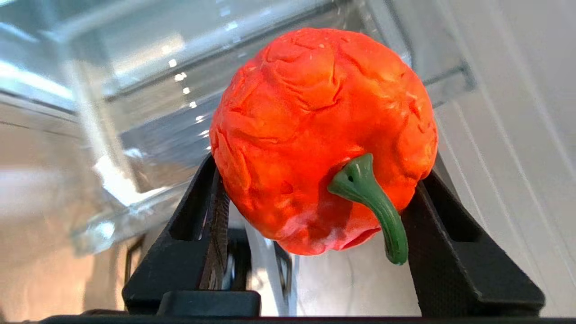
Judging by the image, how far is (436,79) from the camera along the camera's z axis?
419 mm

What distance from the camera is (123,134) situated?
0.442 m

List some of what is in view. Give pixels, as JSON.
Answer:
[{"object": "curved green stem", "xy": [375, 198]}]
